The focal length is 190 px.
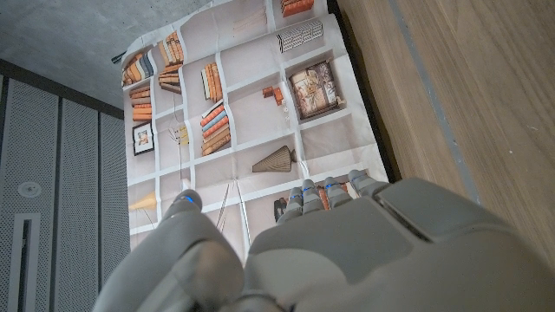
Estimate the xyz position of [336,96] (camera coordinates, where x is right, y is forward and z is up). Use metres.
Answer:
(0.160, 0.532, 0.176)

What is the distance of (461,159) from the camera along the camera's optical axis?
25.7 centimetres

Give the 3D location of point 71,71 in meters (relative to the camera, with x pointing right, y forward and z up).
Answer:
(-1.150, 1.069, 0.482)

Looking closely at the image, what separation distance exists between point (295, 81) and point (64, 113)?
1.399 m

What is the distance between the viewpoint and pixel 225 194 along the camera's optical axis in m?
0.574

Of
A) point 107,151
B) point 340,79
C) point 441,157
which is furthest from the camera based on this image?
point 107,151

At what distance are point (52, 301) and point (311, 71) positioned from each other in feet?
4.820

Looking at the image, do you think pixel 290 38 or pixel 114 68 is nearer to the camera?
pixel 290 38

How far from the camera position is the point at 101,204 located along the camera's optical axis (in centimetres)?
116.4

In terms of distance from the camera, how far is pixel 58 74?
1.066 meters

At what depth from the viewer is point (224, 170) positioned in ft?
1.946

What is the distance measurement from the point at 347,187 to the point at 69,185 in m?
1.442

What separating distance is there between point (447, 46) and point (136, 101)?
91.6cm

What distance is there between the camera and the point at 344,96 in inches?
20.62

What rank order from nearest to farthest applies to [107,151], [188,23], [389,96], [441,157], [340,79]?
[441,157], [389,96], [340,79], [188,23], [107,151]

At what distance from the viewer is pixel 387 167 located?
48.4cm

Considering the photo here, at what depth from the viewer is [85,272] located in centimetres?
102.9

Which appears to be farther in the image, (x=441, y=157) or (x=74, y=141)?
(x=74, y=141)

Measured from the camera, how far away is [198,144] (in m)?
0.643

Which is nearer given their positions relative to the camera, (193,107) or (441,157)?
(441,157)

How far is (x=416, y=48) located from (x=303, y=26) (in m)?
0.395

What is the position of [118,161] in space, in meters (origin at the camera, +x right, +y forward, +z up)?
(-1.094, 1.315, 0.025)

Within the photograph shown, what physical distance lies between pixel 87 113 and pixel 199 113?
3.663ft
